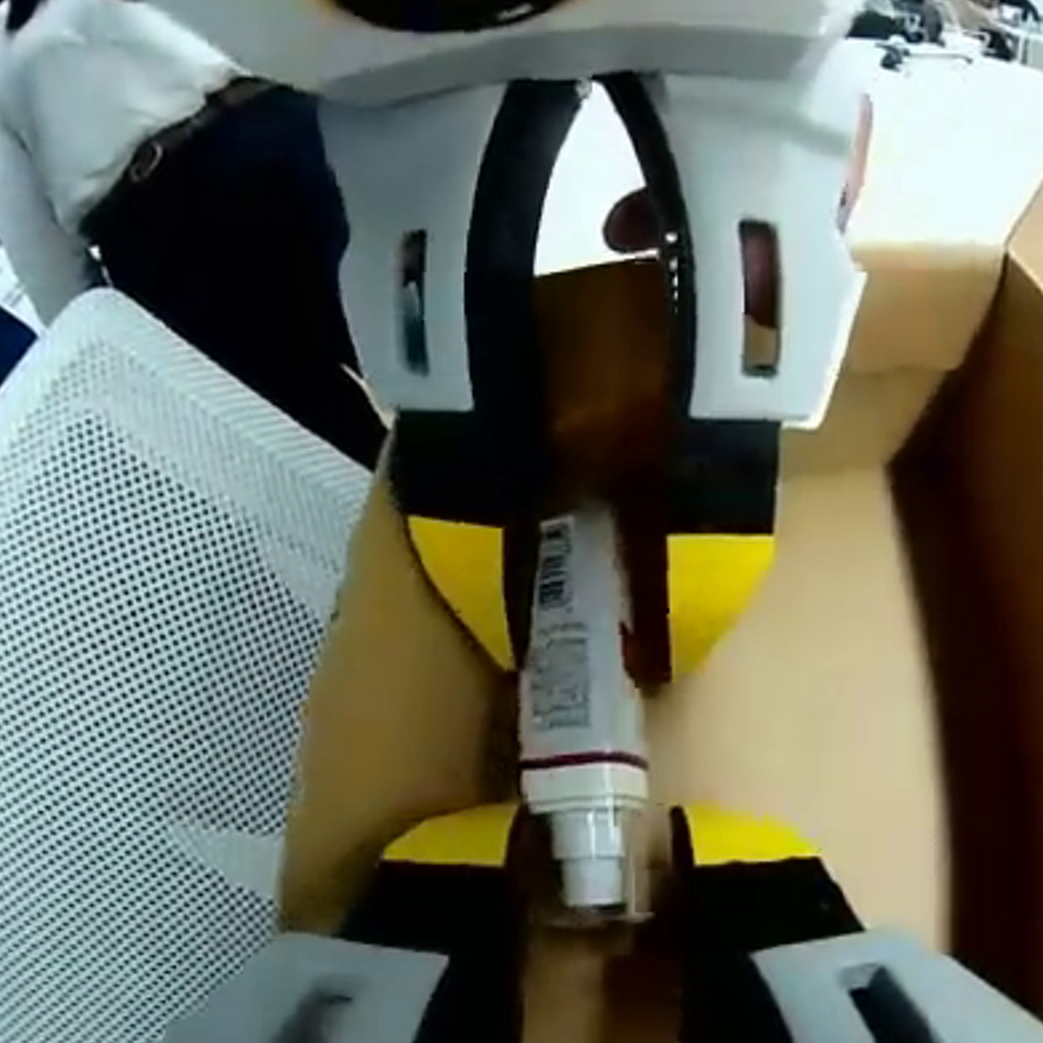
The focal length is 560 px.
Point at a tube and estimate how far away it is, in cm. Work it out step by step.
Position in the image: (574, 652)
Edges: (517, 720), (642, 710)
Apparent size = √((642 − 517)² + (720 − 710)²) = 125 px
True size ≈ 2.9 cm
Depth = focal length × true size ÷ apparent size = 560 × 2.9 ÷ 125 = 13.0 cm
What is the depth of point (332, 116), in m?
0.065
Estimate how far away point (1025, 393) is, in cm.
10.8
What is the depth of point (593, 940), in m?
0.123
